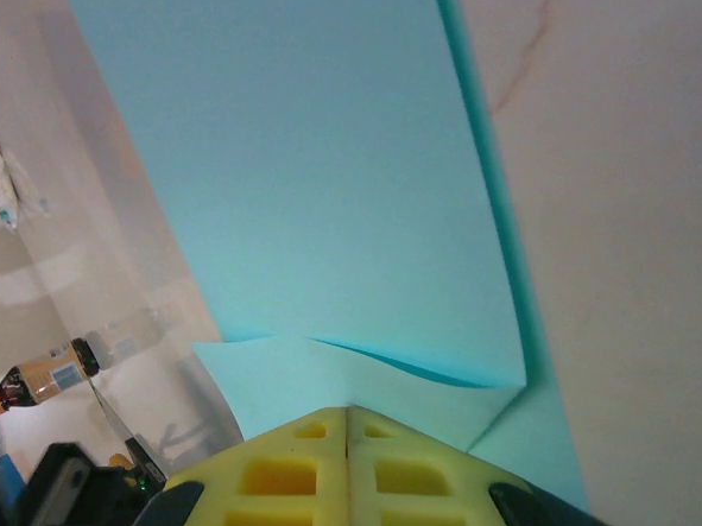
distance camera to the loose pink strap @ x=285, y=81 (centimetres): not in view
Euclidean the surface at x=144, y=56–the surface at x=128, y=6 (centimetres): 0.9
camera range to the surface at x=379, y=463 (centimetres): 7.0
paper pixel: x=320, y=181
